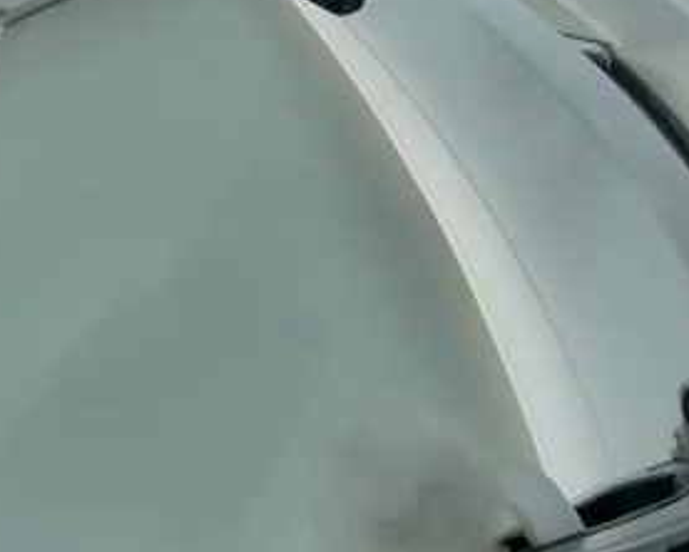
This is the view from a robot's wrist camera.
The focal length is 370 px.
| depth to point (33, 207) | 42.9 centimetres |
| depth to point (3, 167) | 46.9 centimetres |
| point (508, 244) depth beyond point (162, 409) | 5.9 centimetres |
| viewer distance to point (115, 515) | 26.0 centimetres |
